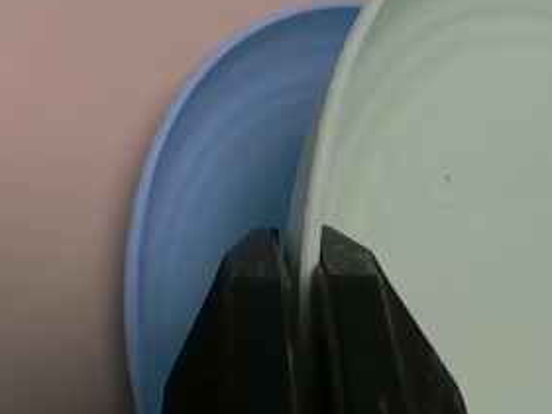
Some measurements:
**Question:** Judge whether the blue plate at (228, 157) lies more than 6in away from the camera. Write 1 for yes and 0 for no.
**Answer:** 1

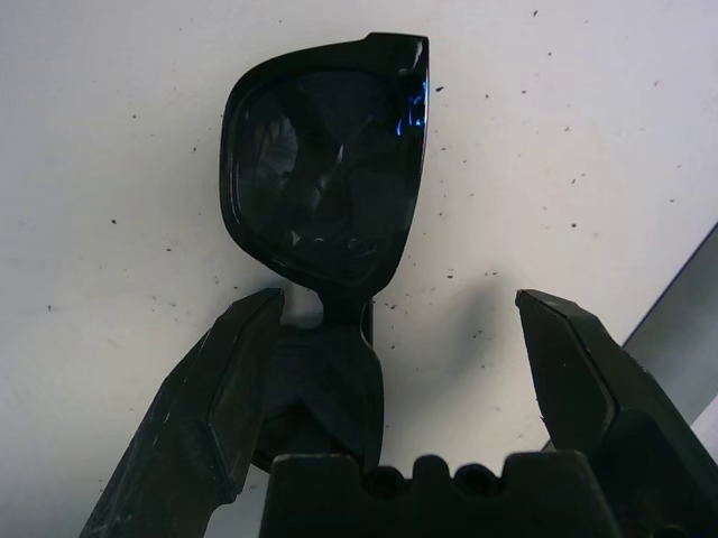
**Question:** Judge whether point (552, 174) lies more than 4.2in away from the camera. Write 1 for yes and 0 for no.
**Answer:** 1

